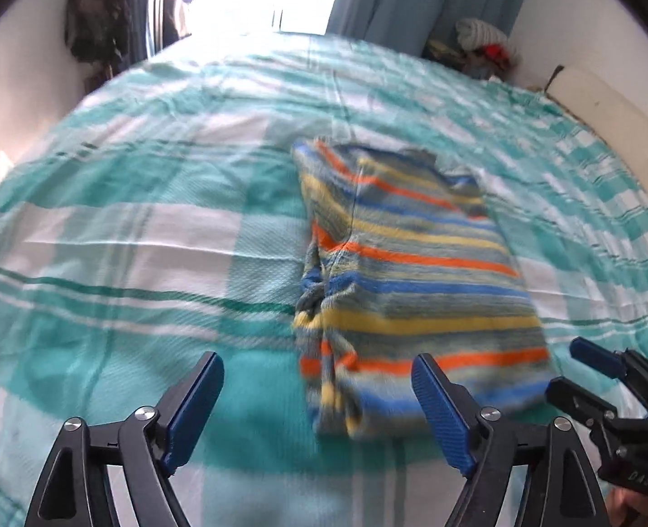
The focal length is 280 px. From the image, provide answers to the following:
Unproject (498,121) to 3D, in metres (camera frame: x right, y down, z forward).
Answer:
(0.536, -0.443, 0.653)

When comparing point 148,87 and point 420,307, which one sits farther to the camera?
point 148,87

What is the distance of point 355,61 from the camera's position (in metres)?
0.642

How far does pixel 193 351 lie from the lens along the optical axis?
13.1 cm

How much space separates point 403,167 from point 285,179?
118 mm

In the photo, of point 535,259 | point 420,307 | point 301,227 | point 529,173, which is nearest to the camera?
point 420,307

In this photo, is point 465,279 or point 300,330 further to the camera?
point 465,279

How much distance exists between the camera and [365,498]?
94 millimetres

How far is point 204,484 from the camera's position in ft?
0.292

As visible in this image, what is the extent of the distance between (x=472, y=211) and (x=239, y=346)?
0.797 ft

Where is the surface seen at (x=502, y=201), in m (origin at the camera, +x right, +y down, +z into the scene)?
(0.231, -0.083, 0.304)

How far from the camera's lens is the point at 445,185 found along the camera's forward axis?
0.266 metres

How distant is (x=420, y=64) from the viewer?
0.968 m

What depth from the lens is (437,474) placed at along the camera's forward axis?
105 millimetres

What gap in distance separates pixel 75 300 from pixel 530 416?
1.045 feet

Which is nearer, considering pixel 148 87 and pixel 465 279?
pixel 465 279

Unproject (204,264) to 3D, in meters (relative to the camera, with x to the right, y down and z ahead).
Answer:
(-0.075, 0.000, 0.163)

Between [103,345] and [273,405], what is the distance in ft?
0.346

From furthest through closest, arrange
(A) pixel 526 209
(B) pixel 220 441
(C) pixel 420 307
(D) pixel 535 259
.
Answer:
(A) pixel 526 209, (D) pixel 535 259, (C) pixel 420 307, (B) pixel 220 441

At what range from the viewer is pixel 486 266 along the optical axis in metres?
0.188

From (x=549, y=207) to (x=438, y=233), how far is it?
36.0 cm

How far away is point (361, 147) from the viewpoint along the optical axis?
262 mm

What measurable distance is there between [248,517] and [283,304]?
0.383 ft
